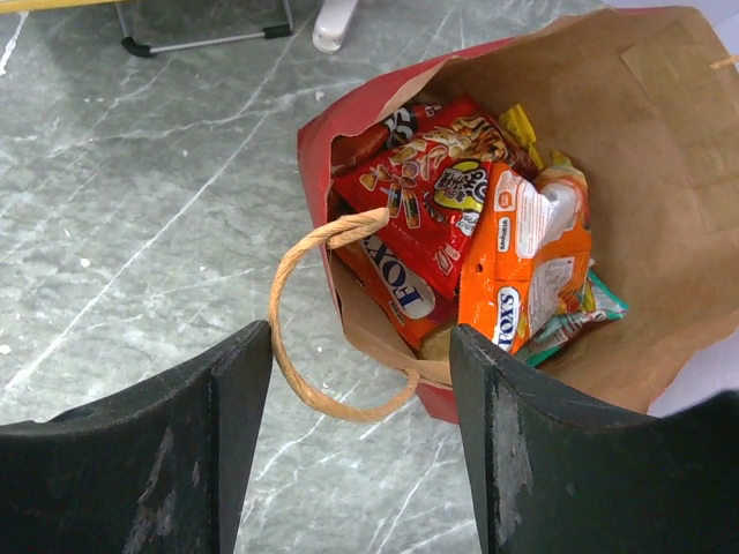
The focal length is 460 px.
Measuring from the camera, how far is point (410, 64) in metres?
0.478

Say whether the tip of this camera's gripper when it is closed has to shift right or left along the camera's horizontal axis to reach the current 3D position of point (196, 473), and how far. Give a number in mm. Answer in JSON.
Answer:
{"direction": "left", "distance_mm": 33}

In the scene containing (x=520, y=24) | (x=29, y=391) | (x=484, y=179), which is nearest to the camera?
(x=484, y=179)

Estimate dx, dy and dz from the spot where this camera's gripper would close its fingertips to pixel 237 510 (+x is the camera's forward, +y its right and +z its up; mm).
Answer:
(-34, -33, -44)

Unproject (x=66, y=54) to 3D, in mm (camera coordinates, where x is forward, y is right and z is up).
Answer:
(398, -277, 194)

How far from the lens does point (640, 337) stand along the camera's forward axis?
33.3cm

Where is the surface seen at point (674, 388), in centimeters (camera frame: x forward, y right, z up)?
(41.4, 27.3, -10.6)

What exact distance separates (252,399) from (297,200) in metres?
0.336

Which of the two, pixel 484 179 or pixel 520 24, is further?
pixel 520 24

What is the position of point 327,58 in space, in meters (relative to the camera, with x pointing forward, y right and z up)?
(0.455, -0.051, 0.217)

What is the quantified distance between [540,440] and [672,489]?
0.084 feet

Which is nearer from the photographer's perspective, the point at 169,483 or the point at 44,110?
the point at 169,483

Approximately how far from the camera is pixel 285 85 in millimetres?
444

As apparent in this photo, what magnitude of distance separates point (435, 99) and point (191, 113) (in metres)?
0.230

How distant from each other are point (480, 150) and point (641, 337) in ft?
0.595

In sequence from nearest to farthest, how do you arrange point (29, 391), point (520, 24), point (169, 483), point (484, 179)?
point (169, 483) → point (484, 179) → point (29, 391) → point (520, 24)

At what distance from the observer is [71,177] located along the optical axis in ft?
1.298

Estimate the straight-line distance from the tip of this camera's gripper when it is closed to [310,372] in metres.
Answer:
0.307

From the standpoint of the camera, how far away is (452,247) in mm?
294

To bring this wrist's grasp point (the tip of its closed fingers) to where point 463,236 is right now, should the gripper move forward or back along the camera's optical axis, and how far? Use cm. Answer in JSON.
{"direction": "forward", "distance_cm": 14.2}

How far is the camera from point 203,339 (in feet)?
1.368

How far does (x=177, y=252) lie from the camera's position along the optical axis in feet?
1.360

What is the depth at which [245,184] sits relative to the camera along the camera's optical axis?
1.415 ft

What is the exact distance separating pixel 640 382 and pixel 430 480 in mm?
283

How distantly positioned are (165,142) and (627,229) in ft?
1.368

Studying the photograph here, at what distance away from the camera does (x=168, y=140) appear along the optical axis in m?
0.416
